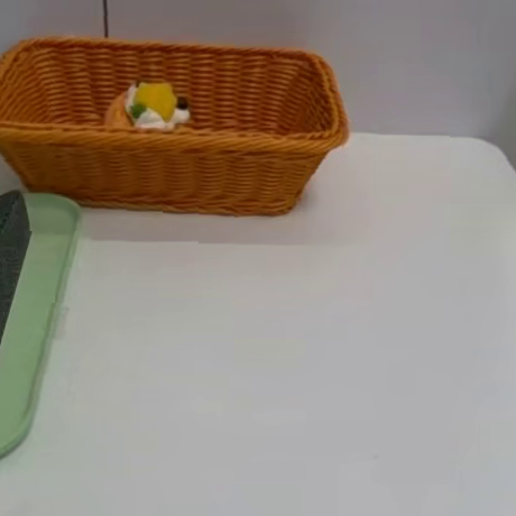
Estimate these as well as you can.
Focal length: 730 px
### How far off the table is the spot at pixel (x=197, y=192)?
2.9cm.

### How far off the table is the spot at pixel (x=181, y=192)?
2.8cm.

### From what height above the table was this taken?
33.8cm.

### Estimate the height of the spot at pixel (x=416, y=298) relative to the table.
0.0cm.

